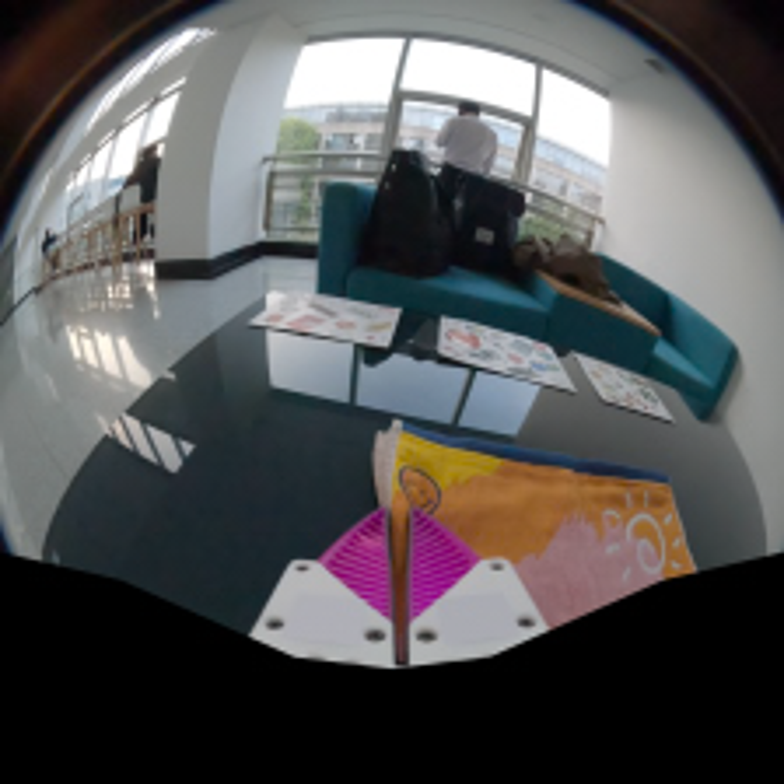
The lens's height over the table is 19.0 cm.
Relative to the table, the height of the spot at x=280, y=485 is 0.0 cm.
